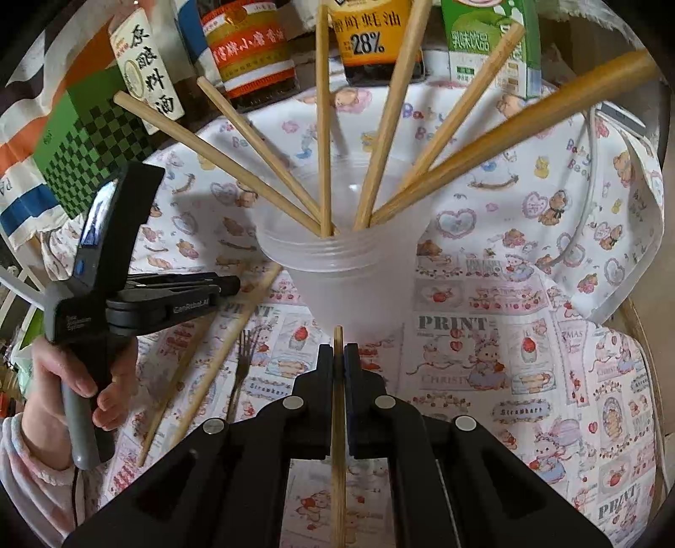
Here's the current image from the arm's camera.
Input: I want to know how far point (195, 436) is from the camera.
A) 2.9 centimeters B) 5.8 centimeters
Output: B
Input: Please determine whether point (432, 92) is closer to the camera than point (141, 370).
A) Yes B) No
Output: A
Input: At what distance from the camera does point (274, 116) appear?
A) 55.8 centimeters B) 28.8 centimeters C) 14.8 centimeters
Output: C
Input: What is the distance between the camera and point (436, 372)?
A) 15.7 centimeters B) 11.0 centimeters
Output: A
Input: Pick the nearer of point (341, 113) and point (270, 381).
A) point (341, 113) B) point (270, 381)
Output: A
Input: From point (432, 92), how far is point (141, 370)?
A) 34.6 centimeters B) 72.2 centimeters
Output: A
